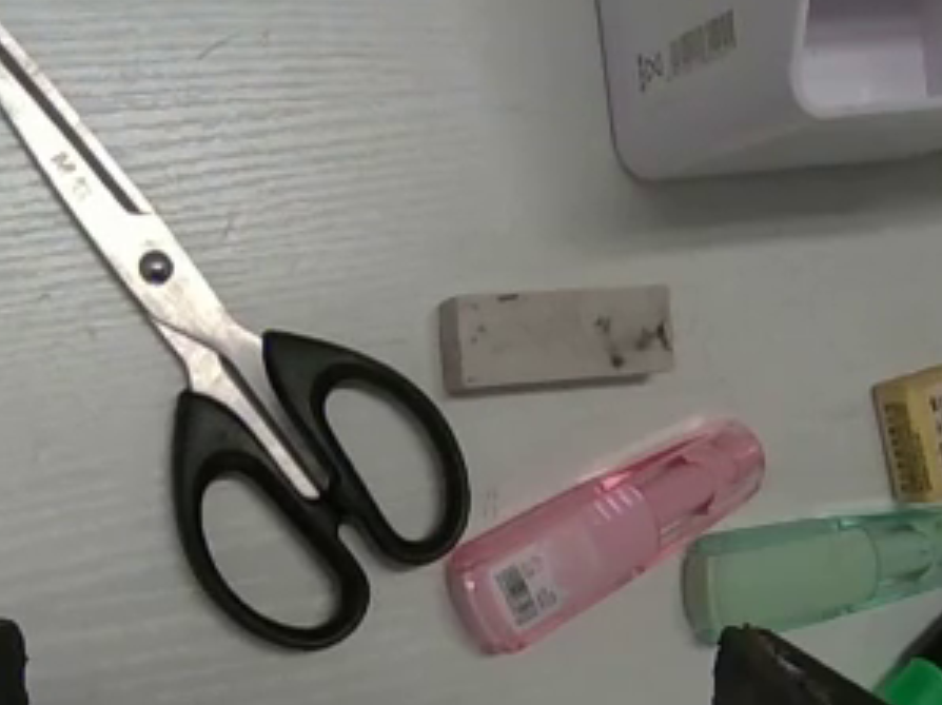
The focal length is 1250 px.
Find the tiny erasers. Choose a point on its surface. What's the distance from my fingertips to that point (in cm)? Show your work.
Where the fingertips would meet: pixel (361, 654), depth ≈ 14.9 cm
Tiny erasers: pixel (554, 339), depth ≈ 28.0 cm
Forward = object depth - fingertip depth = 28.0 - 14.9 = 13.1 cm
Right of the fingertips ≈ 3.9 cm
Down from the fingertips ≈ -5.6 cm
Distance = √(forward² + right² + down²) = √(13.1² + 3.9² + (-5.6)²) = 14.8 cm
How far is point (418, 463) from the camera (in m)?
0.28
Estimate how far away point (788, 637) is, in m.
0.32
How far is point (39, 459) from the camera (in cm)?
25.4
